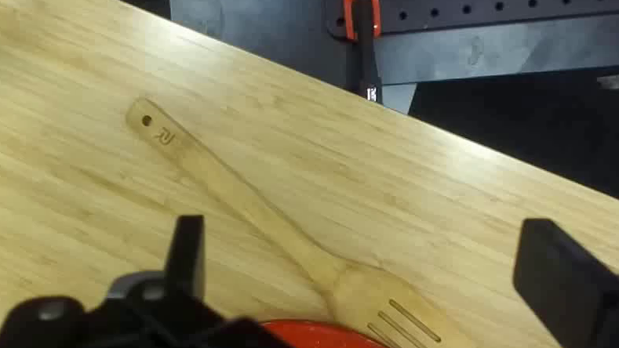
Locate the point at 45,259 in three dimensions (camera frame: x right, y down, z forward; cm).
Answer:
(-20.5, 6.7, 43.2)

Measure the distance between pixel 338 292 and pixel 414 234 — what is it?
0.068 metres

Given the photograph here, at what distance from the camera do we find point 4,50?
1.369 ft

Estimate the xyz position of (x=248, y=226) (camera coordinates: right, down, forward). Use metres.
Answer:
(-0.046, 0.039, 0.423)

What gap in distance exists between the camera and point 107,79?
1.366 ft

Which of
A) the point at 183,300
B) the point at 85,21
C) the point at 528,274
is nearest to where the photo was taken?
the point at 183,300

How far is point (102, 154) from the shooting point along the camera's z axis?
423 mm

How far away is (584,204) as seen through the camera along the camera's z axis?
1.350ft

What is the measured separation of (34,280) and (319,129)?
0.824 feet

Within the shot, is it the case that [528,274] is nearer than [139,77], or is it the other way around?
[528,274]

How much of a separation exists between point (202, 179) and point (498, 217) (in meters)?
0.211

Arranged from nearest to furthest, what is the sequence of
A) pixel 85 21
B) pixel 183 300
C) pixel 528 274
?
pixel 183 300 < pixel 528 274 < pixel 85 21

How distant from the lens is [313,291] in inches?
16.73

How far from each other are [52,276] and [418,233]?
280 mm

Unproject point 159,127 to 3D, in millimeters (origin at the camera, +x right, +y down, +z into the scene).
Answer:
(-111, -35, 418)

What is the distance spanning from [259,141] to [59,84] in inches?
6.20

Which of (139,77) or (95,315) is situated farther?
(139,77)

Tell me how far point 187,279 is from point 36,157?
35.4 centimetres

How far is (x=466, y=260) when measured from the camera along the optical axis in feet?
1.370

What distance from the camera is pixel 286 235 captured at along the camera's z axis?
41.9 centimetres

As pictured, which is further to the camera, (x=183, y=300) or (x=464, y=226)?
(x=464, y=226)

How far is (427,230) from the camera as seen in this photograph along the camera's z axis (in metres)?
0.417

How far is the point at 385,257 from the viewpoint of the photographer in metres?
0.420
